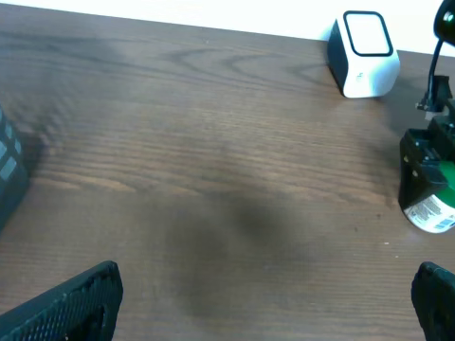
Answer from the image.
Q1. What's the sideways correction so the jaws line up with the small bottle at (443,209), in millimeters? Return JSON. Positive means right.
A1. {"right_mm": 192}

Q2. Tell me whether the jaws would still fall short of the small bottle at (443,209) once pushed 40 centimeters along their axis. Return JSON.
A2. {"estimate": false}

